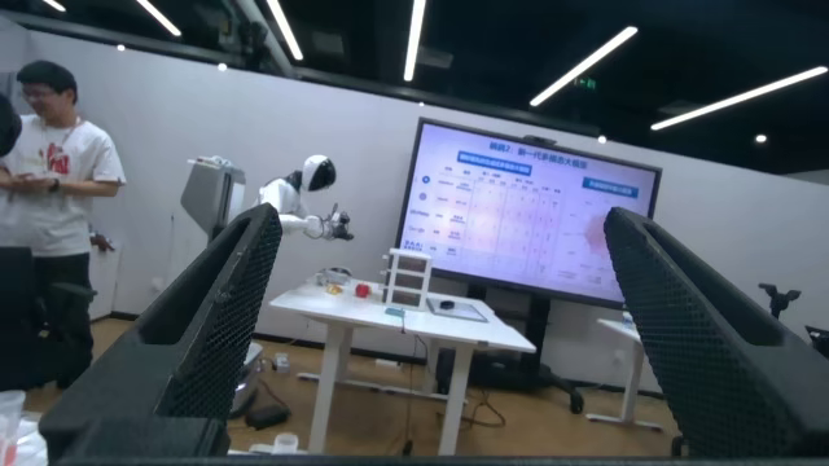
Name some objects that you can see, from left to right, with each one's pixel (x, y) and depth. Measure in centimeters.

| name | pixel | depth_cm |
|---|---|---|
| white humanoid robot | [317, 174] | 229.0 |
| large display screen | [486, 207] | 319.1 |

